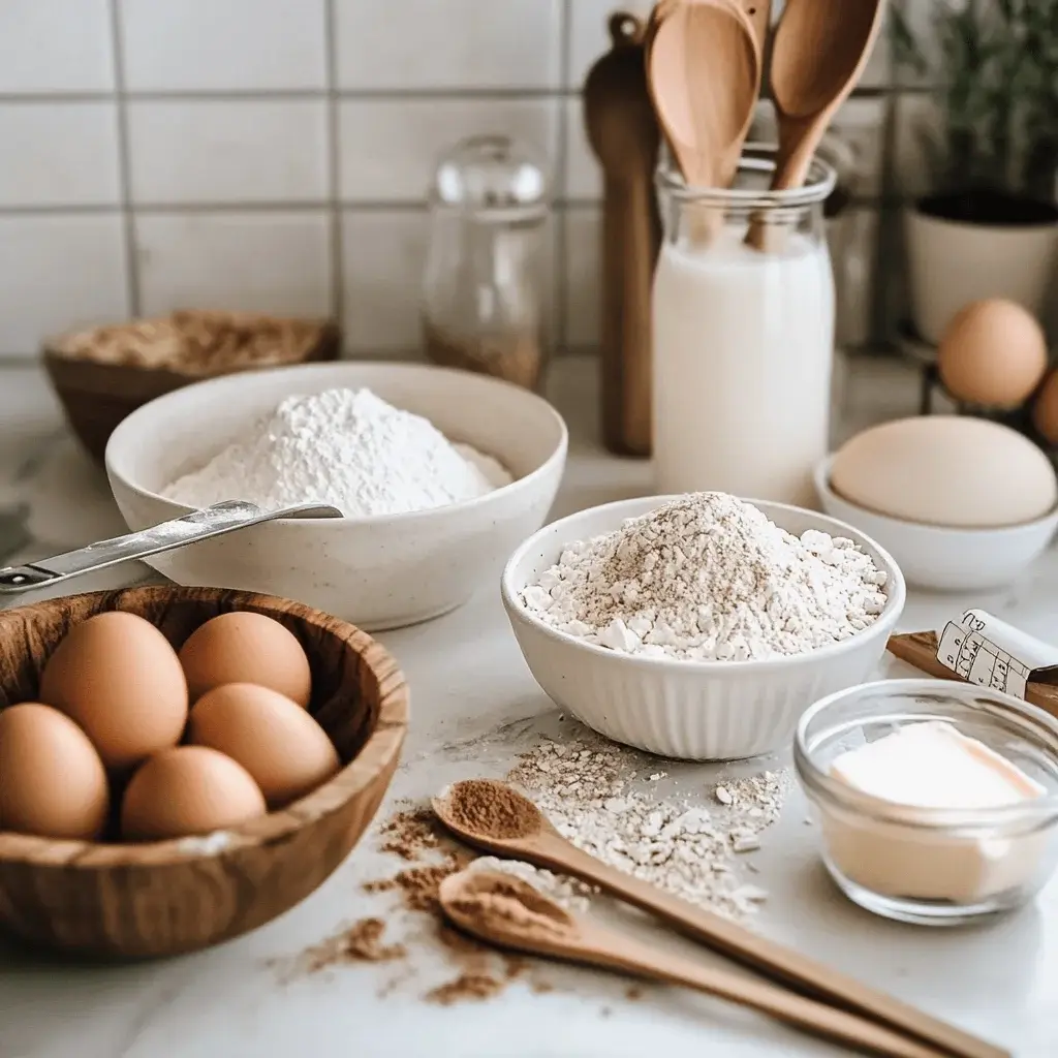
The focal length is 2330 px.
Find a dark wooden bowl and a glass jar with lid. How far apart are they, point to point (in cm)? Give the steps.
Dark wooden bowl: at (136, 387), depth ~ 112.1 cm
Glass jar with lid: at (488, 260), depth ~ 121.2 cm
Offset in the image plane ~ 18.2 cm
Depth offset = 121.2 - 112.1 = 9.1 cm
Total distance = sqrt(offset in the image plane**2 + depth offset**2) = sqrt(18.2**2 + 9.1**2) = 20.3 cm
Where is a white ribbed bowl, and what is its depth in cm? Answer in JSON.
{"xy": [689, 687], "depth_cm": 87.4}
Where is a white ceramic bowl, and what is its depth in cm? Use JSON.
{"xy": [350, 546], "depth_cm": 96.0}
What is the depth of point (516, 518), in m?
0.997
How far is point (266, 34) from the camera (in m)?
1.239
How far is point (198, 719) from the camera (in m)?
0.831
